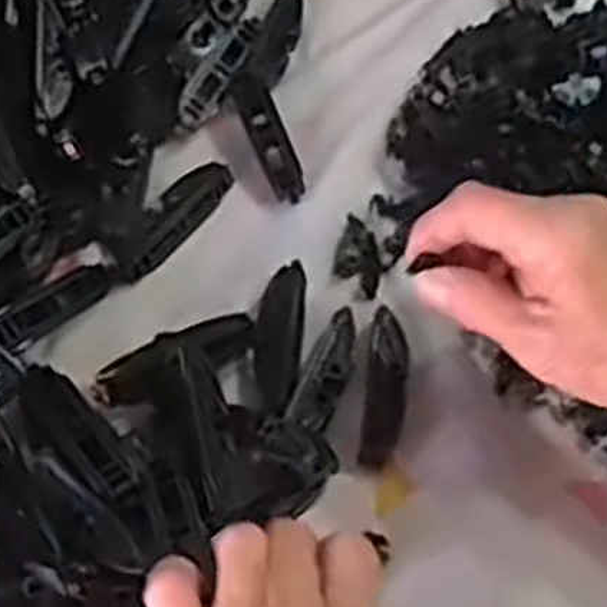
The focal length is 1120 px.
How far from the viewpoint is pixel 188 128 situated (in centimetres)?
60.9

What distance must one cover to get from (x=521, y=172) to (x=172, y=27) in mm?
206

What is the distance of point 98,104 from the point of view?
0.586 metres

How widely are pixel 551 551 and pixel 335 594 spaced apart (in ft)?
0.340

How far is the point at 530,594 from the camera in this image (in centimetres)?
44.3

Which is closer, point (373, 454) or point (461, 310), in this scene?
point (461, 310)

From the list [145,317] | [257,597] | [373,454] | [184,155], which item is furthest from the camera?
[184,155]

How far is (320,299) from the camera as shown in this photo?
554mm

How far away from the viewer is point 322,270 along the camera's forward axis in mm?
561

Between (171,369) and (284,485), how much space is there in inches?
2.81

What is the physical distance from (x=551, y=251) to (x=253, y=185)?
22.2cm

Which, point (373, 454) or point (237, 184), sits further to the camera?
point (237, 184)

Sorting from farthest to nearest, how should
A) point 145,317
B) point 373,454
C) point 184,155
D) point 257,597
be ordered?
point 184,155
point 145,317
point 373,454
point 257,597

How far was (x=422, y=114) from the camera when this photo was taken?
580mm

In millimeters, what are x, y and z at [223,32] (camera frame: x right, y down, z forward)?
(-43, -146, 626)

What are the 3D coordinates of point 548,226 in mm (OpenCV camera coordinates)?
(91, -28, 412)

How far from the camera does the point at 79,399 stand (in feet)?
1.648

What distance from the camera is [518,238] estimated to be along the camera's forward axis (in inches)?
16.31

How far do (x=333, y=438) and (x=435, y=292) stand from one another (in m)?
0.100

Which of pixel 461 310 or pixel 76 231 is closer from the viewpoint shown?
pixel 461 310

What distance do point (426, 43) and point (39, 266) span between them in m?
0.241

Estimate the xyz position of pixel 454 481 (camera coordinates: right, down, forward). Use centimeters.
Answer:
(6.6, 7.8, 48.4)

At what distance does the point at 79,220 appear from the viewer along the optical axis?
22.73 inches
